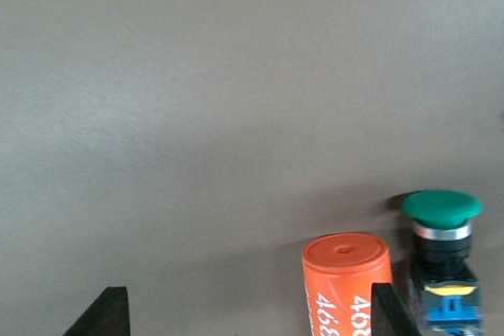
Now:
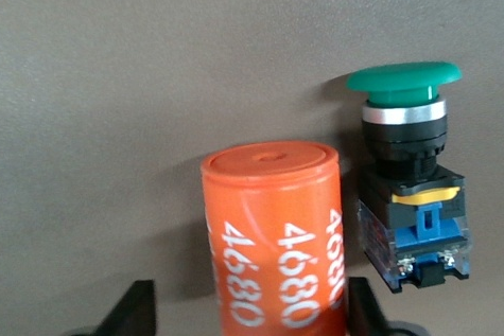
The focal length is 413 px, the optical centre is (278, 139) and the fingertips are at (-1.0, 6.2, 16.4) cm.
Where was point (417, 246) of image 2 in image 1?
[443, 322]
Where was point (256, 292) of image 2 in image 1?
out of view
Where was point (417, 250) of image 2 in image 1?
[443, 325]
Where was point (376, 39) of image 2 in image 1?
[428, 173]
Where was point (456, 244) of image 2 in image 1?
[472, 325]
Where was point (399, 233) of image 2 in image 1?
[430, 311]
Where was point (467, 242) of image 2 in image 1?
[480, 324]
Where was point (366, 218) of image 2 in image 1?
[413, 294]
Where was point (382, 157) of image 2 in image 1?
[422, 257]
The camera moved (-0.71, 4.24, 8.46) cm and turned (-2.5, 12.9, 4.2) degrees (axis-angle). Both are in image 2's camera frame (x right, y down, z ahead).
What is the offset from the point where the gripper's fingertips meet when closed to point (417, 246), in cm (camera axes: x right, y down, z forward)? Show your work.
Match in image 1: (443, 322)
Lens distortion: small
Without the rotation = (443, 322) rotated by (2.5, -12.9, -4.2) degrees = (352, 282)
Parallax in x = 352 − 417 = -65 px
Pixels from centre = 352 − 278 = 74 px
Depth = (focal length × move right − pixels from centre × move ahead) ÷ parallax = (413 × (-0.71) − 74 × 8.46) ÷ (-65) = (-293.23 − 626.04) ÷ (-65) = -919.27 ÷ (-65) = 14.1 cm
Right of the camera = (x − centre x) × depth ÷ focal length = (417 − 278) × 14.1 ÷ 413 = 4.7 cm
Down from the camera = (y − centre y) × depth ÷ focal length = (246 − 139) × 14.1 ÷ 413 = 3.7 cm
From the fingertips = (right, down, depth) − fingertips = (4.7, 3.7, 14.1) − (-1.0, 6.2, 16.4) = (5.7, -2.5, -2.3) cm
Would closing now pinch that exact spot? no
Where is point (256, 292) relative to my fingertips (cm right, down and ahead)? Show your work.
Match in image 1: out of view, so can't triangulate
Depth by eye ≈ 12.8 cm
Right of the camera = (x − centre x) × depth ÷ focal length = (256 − 278) × 12.8 ÷ 413 = -0.7 cm
Down from the camera = (y − centre y) × depth ÷ focal length = (292 − 139) × 12.8 ÷ 413 = 4.7 cm
From the fingertips = (right, down, depth) − fingertips = (-0.7, 4.7, 12.8) − (-1.0, 6.2, 16.4) = (0.3, -1.5, -3.6) cm
Would closing now pinch that exact spot? maybe
